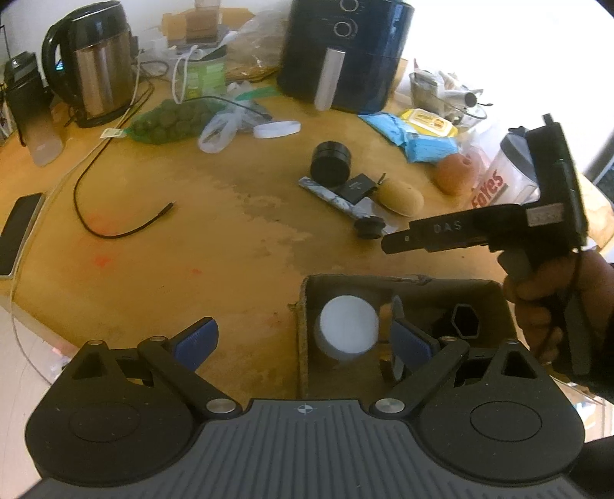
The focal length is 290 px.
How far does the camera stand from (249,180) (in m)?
0.399

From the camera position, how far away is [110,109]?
0.434 metres

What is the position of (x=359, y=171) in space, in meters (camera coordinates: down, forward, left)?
(-0.140, 0.454, -0.091)

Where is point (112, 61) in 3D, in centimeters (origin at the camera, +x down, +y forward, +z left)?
(-39.1, 37.0, 38.7)

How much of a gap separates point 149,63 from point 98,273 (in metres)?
0.611

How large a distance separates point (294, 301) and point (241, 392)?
0.374 feet

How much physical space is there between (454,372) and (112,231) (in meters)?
0.391

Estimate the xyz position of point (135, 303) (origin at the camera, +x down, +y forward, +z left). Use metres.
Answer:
(0.052, 0.273, 0.187)

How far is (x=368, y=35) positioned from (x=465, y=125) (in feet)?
1.070

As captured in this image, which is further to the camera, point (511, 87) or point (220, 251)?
point (511, 87)

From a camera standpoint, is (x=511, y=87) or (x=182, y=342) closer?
(x=182, y=342)

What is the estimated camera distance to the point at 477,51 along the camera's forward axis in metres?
0.548

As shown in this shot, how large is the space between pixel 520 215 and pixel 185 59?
505 millimetres

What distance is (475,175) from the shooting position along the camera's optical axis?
1.417 ft

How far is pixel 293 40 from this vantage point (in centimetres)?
45.7

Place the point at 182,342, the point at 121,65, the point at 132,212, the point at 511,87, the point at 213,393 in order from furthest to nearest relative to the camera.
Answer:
the point at 511,87 → the point at 121,65 → the point at 132,212 → the point at 182,342 → the point at 213,393

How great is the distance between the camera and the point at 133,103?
0.479 meters

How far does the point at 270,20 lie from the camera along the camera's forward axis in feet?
1.741

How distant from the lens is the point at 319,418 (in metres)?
0.058

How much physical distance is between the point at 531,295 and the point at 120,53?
731mm

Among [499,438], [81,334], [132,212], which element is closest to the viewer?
[499,438]

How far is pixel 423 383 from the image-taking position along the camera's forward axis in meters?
0.068

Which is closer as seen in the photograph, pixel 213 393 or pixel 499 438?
pixel 499 438
